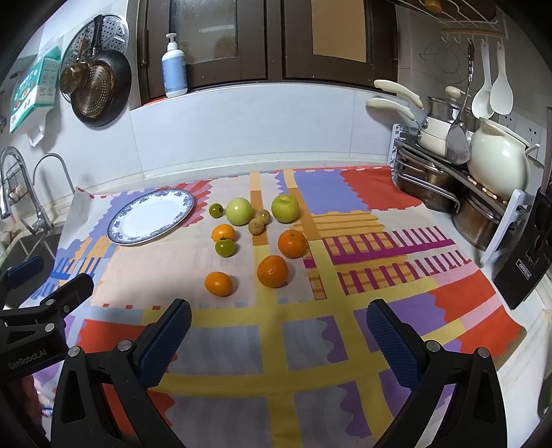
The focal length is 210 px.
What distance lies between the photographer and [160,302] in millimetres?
247

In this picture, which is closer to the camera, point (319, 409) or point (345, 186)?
point (319, 409)

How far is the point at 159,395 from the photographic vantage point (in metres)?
0.147

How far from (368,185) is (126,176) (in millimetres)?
688

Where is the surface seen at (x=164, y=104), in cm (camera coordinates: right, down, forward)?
(-28.5, -32.8, 39.2)

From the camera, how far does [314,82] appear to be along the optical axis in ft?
1.476

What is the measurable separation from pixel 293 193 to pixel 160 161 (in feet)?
1.221

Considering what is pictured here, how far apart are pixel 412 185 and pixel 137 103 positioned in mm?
761

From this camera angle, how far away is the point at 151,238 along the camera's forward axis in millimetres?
338

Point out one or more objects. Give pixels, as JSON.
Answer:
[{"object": "white kettle", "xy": [496, 165]}, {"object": "dark box", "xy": [524, 262]}]

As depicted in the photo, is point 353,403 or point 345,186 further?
point 345,186

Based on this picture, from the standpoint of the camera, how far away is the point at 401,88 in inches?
13.69

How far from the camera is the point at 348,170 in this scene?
0.550 metres

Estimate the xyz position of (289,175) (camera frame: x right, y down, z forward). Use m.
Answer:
(0.026, -0.157, 0.532)

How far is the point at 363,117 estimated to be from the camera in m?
0.474

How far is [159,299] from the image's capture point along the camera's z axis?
25.0cm

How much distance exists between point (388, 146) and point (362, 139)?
97mm

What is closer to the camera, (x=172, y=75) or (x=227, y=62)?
(x=172, y=75)
